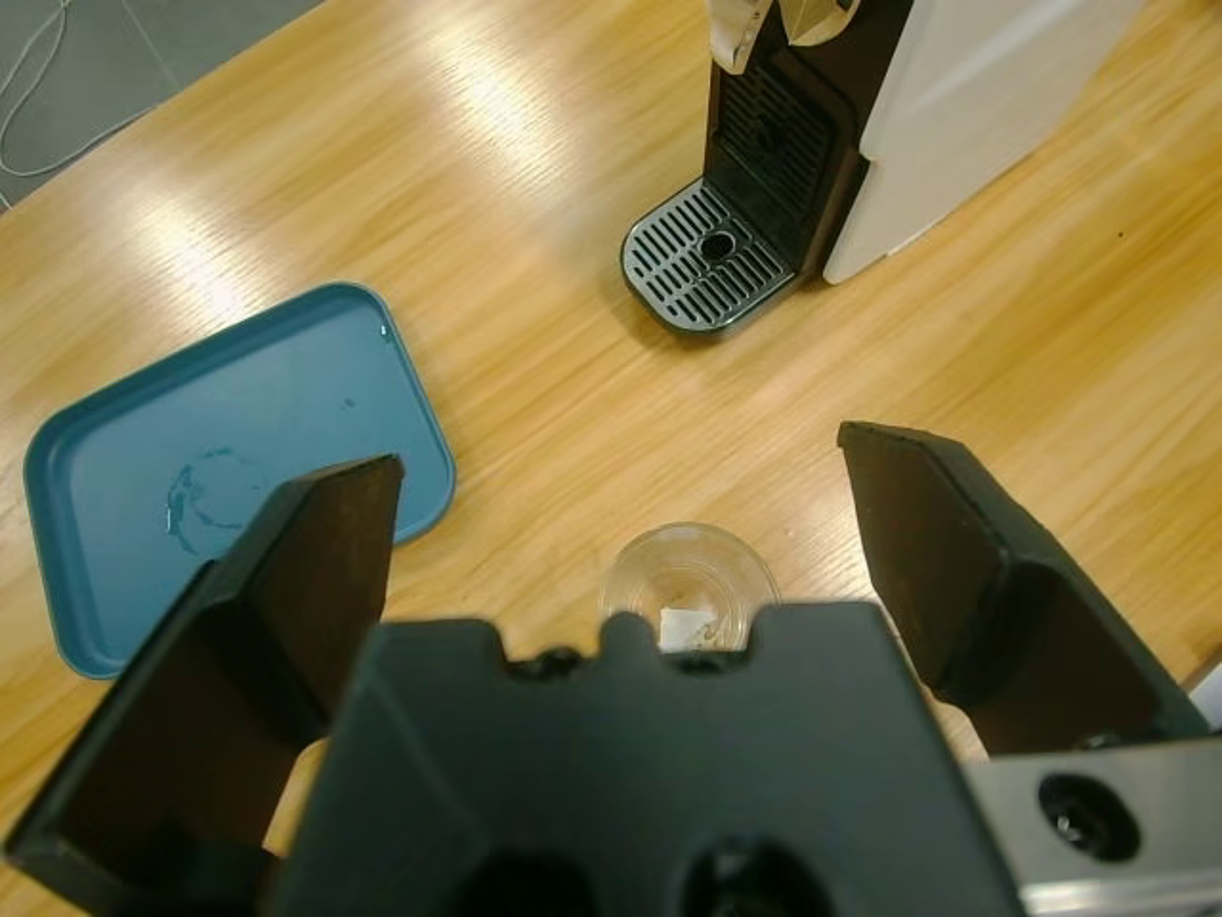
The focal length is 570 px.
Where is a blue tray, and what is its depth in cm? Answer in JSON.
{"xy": [149, 472], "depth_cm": 33.4}
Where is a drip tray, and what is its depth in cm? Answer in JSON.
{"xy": [697, 266], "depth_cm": 31.7}
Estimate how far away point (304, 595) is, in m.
0.084
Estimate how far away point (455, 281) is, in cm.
35.4
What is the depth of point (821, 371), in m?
0.324
